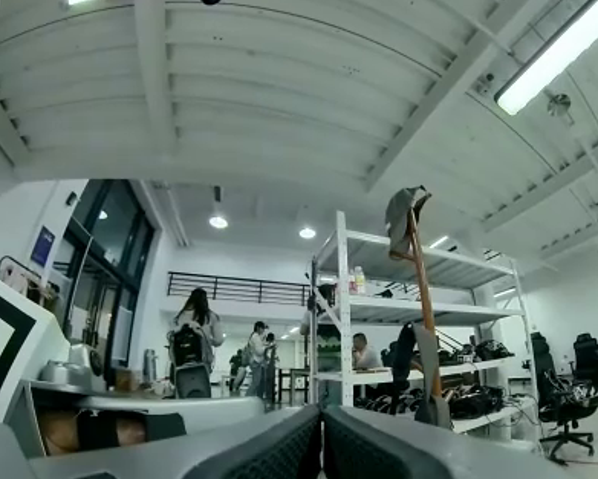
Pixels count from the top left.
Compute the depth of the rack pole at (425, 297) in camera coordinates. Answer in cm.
63.9cm

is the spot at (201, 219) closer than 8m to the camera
yes

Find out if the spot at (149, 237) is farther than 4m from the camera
yes

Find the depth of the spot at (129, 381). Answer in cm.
391.6cm

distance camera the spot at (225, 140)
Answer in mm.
2040mm

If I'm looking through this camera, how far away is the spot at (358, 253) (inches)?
62.6in

